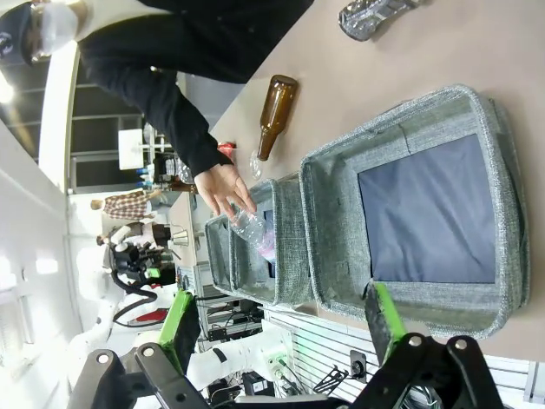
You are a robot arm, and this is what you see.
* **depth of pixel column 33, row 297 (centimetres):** 274.4
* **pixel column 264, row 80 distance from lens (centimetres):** 73.1
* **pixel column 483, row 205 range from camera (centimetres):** 27.7
